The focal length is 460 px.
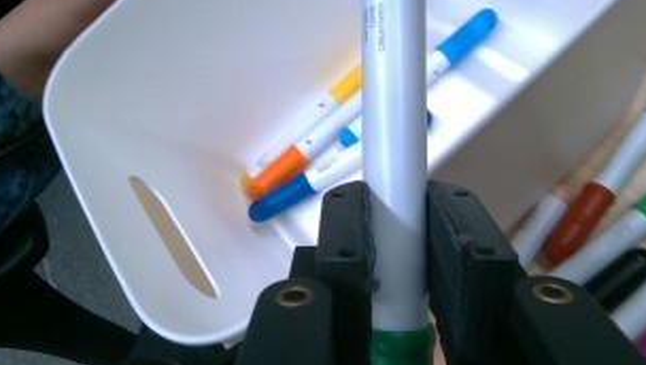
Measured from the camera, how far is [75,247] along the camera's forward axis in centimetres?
124.5

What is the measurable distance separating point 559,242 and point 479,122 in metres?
0.135

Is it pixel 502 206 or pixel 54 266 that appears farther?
pixel 54 266

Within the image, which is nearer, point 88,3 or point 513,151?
point 513,151

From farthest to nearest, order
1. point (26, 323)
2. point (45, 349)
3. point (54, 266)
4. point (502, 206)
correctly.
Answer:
point (54, 266) > point (45, 349) > point (26, 323) > point (502, 206)

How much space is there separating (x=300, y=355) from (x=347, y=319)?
1.7cm

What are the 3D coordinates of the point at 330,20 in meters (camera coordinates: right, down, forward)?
(0.006, -0.108, 0.308)

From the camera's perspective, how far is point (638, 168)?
0.798 feet

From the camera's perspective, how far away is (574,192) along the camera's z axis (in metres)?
0.251

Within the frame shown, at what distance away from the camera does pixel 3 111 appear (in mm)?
366

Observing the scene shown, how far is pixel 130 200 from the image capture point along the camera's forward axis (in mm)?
221

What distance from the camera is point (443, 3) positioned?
32.4cm

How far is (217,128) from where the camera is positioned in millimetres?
307

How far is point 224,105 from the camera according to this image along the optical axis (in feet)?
0.985

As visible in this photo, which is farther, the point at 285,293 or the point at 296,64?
the point at 296,64

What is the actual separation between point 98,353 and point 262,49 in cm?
45.5

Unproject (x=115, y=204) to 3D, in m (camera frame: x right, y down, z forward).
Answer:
(-0.088, 0.010, 0.205)

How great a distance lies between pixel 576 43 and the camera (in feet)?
0.448

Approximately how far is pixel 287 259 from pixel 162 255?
10.9 centimetres

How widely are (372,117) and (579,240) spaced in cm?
18.2

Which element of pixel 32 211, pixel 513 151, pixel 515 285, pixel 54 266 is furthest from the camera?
pixel 54 266

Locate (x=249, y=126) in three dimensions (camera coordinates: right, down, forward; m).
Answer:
(-0.049, -0.039, 0.322)

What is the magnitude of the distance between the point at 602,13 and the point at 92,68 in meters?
0.226
